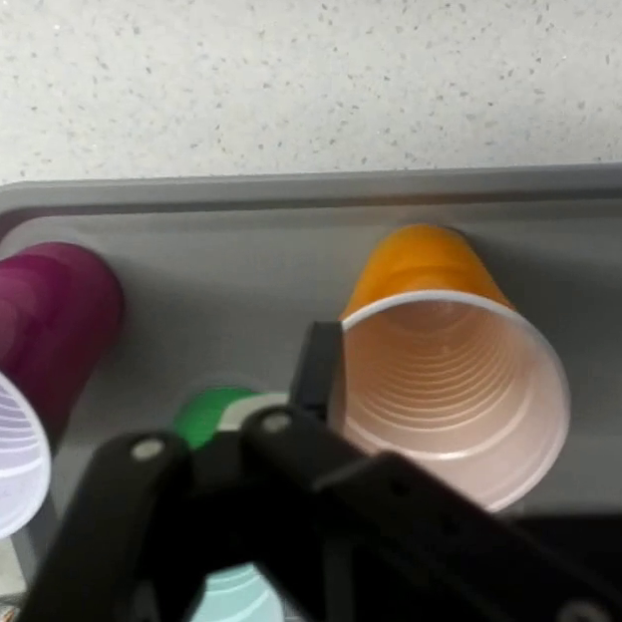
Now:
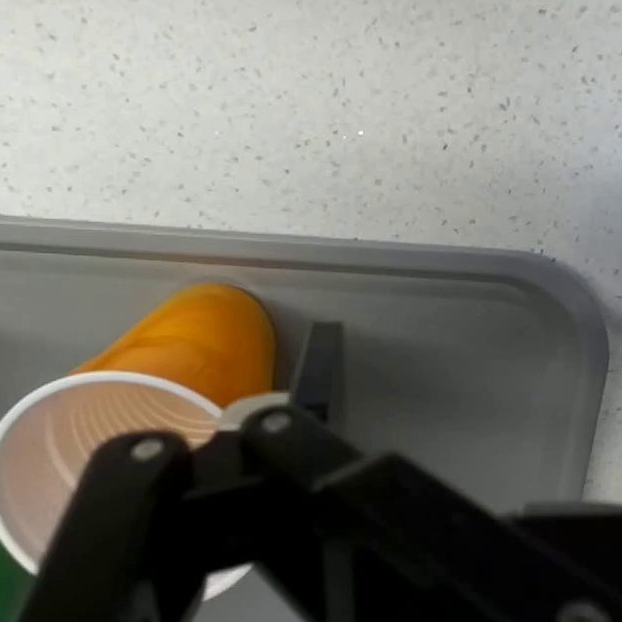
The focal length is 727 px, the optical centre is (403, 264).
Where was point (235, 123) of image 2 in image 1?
[440, 60]
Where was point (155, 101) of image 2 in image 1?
[362, 47]
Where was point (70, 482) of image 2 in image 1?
[344, 415]
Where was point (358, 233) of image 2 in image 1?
[560, 160]
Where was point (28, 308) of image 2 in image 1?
[243, 266]
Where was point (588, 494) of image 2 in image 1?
out of view
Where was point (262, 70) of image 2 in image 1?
[467, 4]
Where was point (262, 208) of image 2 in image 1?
[465, 145]
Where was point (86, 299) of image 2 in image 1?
[298, 252]
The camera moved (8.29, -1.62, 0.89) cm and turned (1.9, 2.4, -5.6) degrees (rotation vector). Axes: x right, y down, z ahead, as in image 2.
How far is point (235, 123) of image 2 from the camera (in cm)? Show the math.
Match in image 1: (440, 60)
Lens distortion: small
With the camera's turn undone = (440, 60) rotated by (-1.9, -2.4, 5.6) degrees = (428, 89)
Parallax in x = 428 - 235 = 193 px
Pixels from centre = 428 - 403 = 25 px
Depth = (focal length * move right - pixels from centre * move ahead) / parallax = (727 * 8.29 - 25 * 0.89) / 193 = (6026.83 - 22.25) / 193 = 6004.58 / 193 = 31.1 cm
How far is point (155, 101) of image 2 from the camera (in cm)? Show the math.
Match in image 1: (362, 47)
Lens distortion: small
With the camera's turn undone = (362, 47) rotated by (-1.9, -2.4, 5.6) degrees = (352, 68)
Parallax in x = 352 - 155 = 197 px
Pixels from centre = 352 - 403 = -51 px
Depth = (focal length * move right - pixels from centre * move ahead) / parallax = (727 * 8.29 - (-51) * 0.89) / 197 = (6026.83 - (-45.39)) / 197 = 6072.22 / 197 = 30.8 cm
